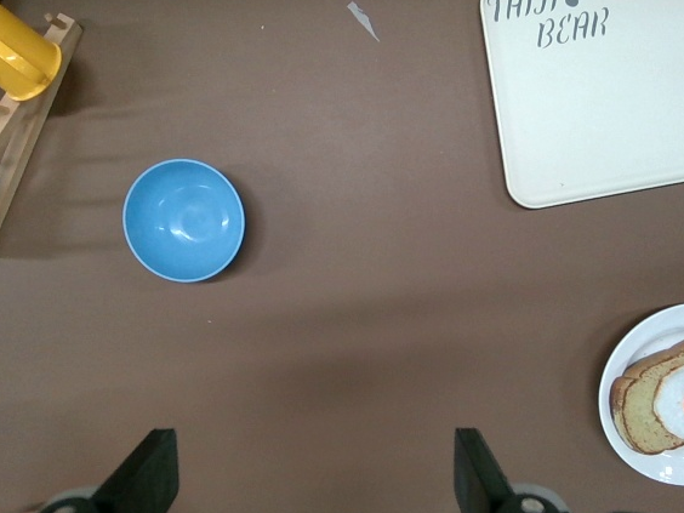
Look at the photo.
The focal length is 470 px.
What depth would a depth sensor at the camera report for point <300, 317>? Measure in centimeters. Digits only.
56.9
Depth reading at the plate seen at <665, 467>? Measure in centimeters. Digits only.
54.4
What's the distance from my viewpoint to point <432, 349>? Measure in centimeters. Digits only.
56.5
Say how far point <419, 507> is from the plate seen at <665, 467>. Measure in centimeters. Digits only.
29.5
